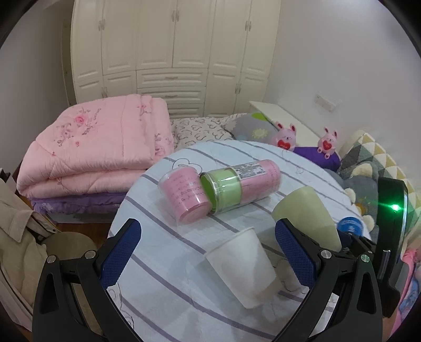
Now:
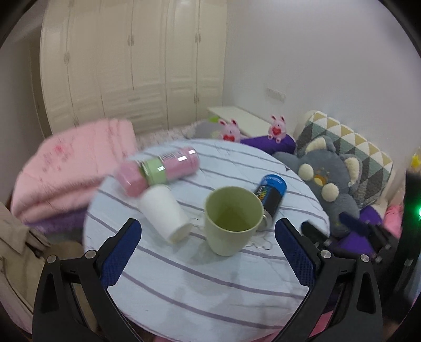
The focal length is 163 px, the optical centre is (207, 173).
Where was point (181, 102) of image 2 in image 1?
[222, 89]
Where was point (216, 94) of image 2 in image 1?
[259, 88]
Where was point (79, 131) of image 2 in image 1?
[107, 102]
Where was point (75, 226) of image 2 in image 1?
[87, 209]
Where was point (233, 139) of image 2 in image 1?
[289, 147]
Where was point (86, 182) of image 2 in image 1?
[107, 165]
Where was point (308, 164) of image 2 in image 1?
[352, 189]
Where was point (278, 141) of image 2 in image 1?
[327, 156]
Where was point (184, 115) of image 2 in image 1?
[222, 104]
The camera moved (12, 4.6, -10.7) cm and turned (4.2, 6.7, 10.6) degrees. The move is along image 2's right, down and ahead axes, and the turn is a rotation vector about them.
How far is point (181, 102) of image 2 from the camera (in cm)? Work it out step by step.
Same point in image 1: (222, 89)
Lens distortion: too large to triangulate
Depth by eye ≈ 189.5 cm
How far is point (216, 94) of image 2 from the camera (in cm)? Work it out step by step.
Same point in image 1: (259, 88)
Lens distortion: too large to triangulate
Depth by eye ≈ 202.4 cm
